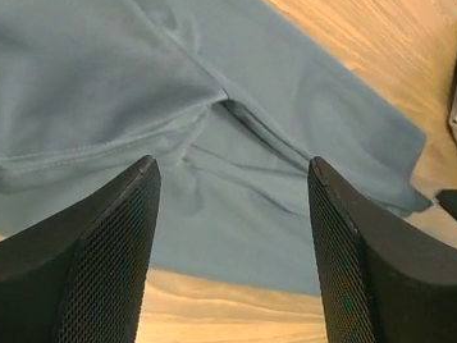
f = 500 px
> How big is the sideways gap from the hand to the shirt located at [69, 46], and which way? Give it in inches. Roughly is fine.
4 inches left
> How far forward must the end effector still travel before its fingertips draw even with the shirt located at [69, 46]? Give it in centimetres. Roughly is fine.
12 centimetres
